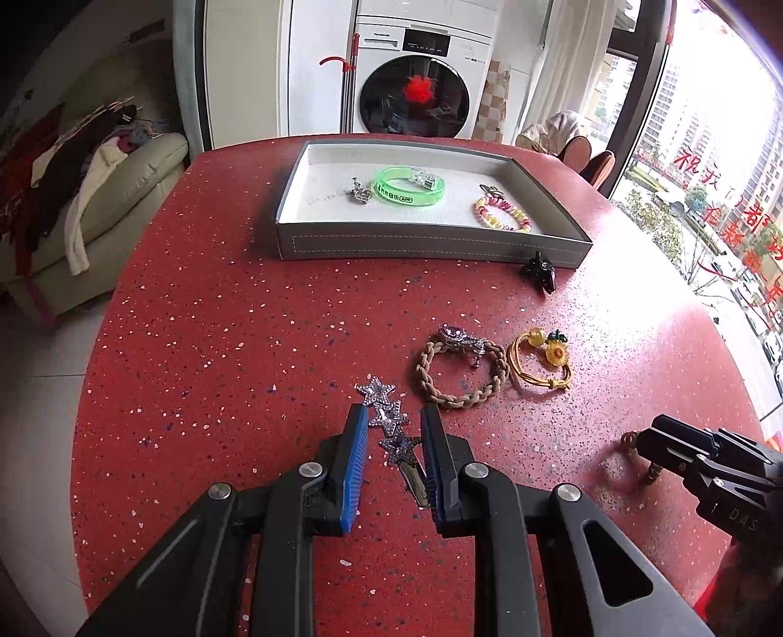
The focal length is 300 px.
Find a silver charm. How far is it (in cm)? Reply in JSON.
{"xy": [474, 346], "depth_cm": 17.7}
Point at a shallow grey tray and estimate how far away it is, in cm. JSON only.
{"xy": [308, 202], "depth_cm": 27.5}
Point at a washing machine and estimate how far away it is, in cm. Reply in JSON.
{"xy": [420, 76], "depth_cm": 91.6}
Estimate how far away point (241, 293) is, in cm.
20.0
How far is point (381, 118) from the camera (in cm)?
106.9
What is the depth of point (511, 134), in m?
1.28
